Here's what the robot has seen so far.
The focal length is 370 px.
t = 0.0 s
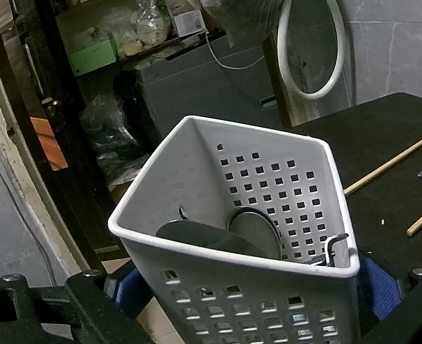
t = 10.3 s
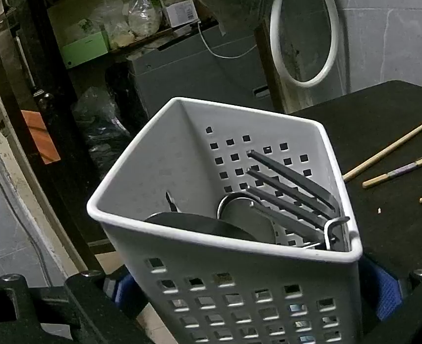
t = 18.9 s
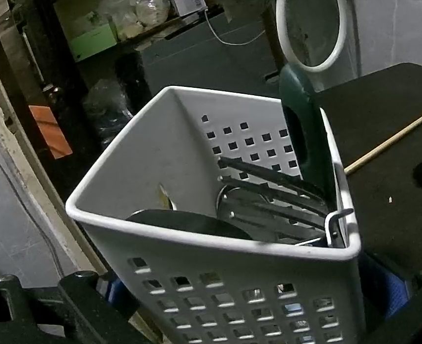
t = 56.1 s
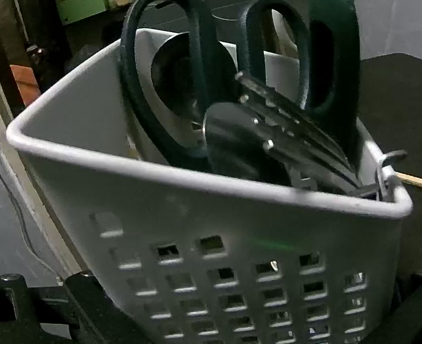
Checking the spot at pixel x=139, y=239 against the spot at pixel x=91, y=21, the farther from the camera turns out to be the spot at pixel x=91, y=21.
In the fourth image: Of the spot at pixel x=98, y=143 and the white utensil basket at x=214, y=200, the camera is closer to the white utensil basket at x=214, y=200.
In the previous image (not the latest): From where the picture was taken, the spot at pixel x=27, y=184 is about 865 millimetres away.
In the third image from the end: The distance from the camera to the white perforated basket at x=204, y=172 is 222 millimetres.
